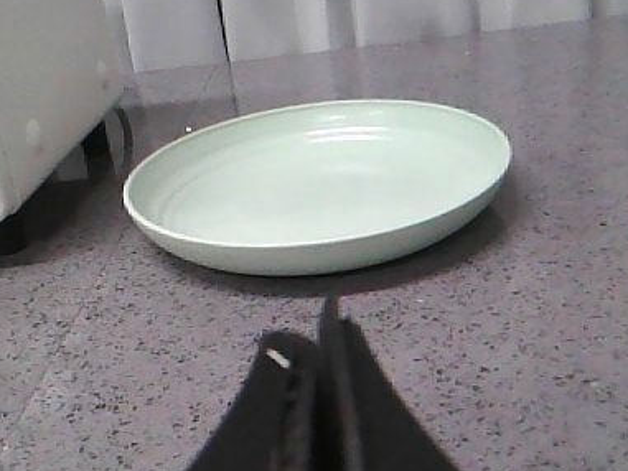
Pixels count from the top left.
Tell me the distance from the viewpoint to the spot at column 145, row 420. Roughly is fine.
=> Depth: 28 centimetres.
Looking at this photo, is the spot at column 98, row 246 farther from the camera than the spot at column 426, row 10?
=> No
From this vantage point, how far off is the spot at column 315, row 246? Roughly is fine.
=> The camera is 33 centimetres from the spot at column 315, row 246.
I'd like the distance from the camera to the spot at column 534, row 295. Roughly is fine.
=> The camera is 33 centimetres from the spot at column 534, row 295.
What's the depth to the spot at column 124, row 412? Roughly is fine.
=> It's about 29 centimetres away.
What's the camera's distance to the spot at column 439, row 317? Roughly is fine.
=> I'd say 32 centimetres.
